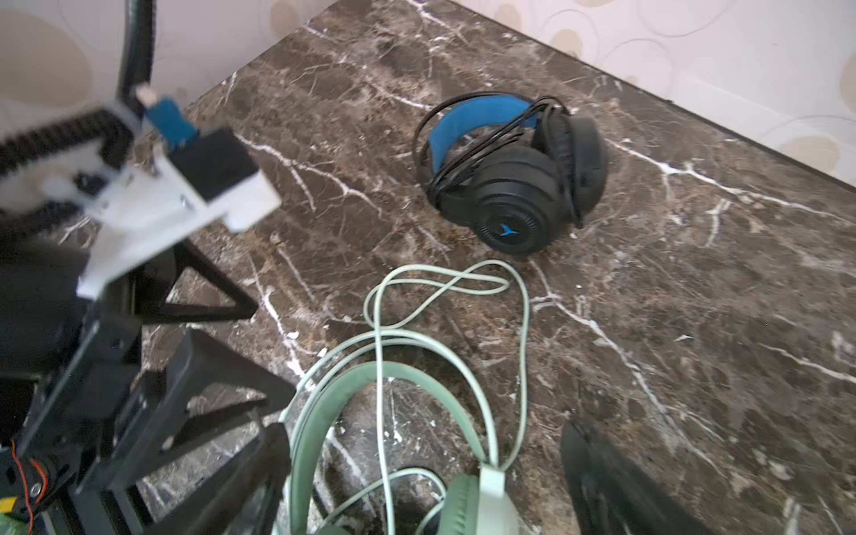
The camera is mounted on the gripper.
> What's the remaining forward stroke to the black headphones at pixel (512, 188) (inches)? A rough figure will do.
8 in.
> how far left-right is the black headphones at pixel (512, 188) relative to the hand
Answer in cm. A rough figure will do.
8 cm right.
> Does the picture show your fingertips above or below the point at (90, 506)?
Above.
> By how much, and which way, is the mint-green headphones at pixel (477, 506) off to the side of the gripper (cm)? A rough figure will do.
3 cm right.
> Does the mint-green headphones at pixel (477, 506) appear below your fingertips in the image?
Yes.
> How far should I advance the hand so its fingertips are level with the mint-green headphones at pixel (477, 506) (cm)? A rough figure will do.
4 cm.
